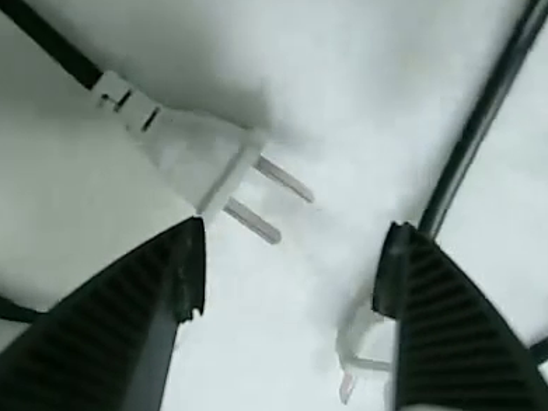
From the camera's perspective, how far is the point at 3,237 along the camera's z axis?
16.7 cm

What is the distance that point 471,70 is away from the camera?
0.479 feet

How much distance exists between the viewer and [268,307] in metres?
0.182

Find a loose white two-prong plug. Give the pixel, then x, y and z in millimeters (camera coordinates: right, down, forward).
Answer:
[201, 159], at (-18, -11, 151)

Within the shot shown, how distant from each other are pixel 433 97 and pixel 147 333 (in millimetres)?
88

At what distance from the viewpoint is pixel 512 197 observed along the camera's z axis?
164 millimetres

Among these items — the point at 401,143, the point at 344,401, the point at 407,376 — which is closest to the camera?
the point at 407,376

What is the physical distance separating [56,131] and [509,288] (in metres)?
0.128

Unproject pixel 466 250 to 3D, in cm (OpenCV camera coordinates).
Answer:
(5.1, 1.2, 17.3)

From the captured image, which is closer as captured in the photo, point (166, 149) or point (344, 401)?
point (166, 149)

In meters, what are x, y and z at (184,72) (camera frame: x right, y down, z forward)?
(-0.021, -0.031, 0.144)

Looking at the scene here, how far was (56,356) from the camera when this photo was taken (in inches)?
3.65

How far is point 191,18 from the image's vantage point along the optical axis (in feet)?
0.452

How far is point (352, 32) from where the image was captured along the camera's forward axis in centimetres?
14.0

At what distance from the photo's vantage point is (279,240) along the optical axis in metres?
0.170

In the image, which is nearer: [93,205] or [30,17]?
[30,17]

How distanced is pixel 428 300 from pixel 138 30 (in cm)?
8.4

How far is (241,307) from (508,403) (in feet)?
0.340
